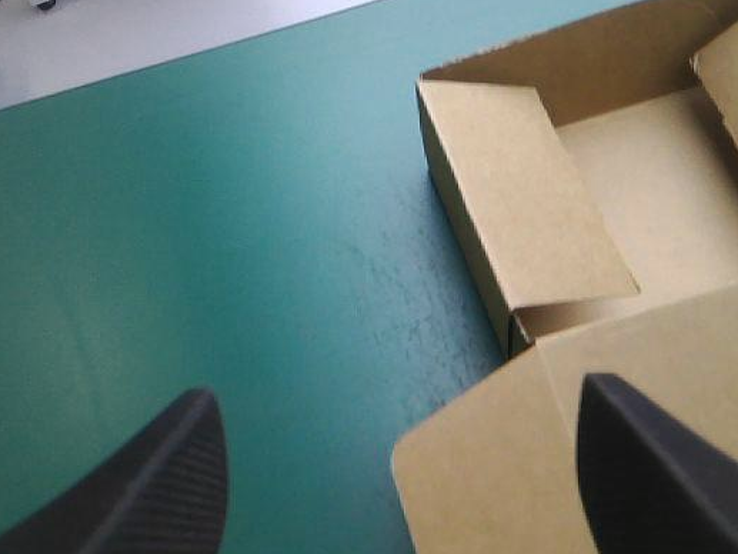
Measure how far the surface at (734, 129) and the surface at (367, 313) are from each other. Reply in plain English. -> It's about 30.2 centimetres.
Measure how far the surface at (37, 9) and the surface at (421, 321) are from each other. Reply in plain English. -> It's about 154.3 centimetres.
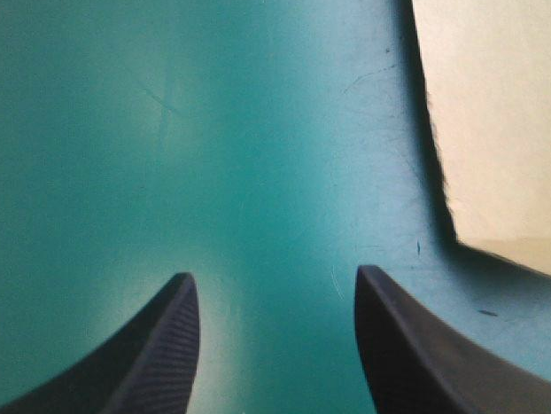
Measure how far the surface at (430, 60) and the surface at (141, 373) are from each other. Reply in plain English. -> It's about 28.3 centimetres.
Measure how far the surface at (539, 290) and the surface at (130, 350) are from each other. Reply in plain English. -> It's about 24.8 centimetres.
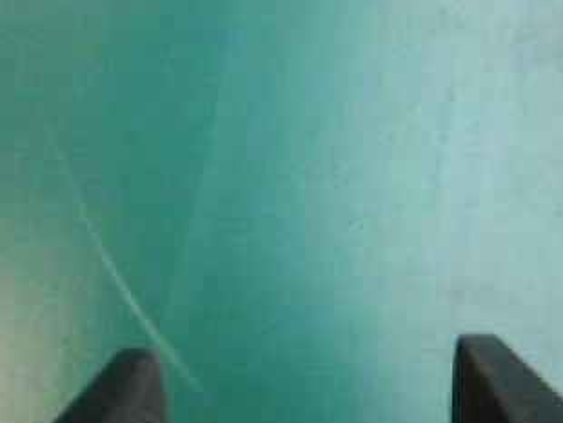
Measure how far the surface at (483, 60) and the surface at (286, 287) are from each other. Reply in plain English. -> It's about 9.5 centimetres.
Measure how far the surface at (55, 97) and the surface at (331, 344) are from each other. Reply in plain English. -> It's about 11.5 centimetres.
